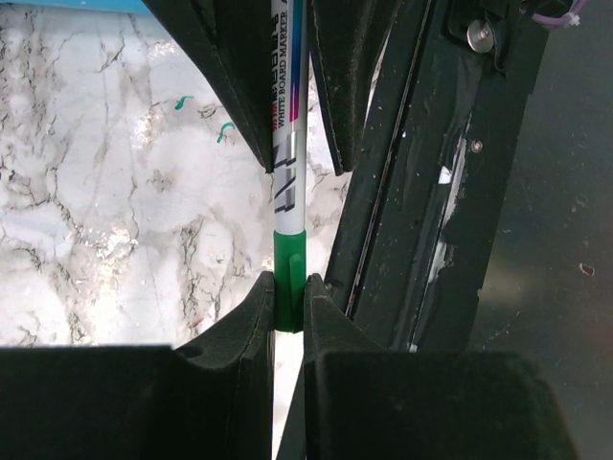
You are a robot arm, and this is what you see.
In terms of depth, which comes first from the camera: the spot at (x=552, y=256) or the spot at (x=241, y=409)?
The spot at (x=241, y=409)
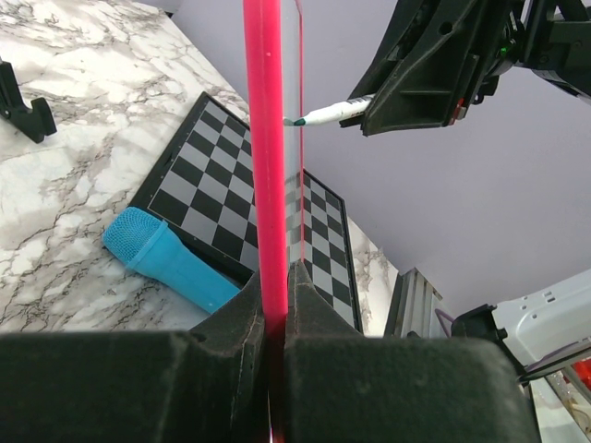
In terms of depth, which comes first from the camera: the spot at (x=42, y=132) or the spot at (x=130, y=386)?
The spot at (x=130, y=386)
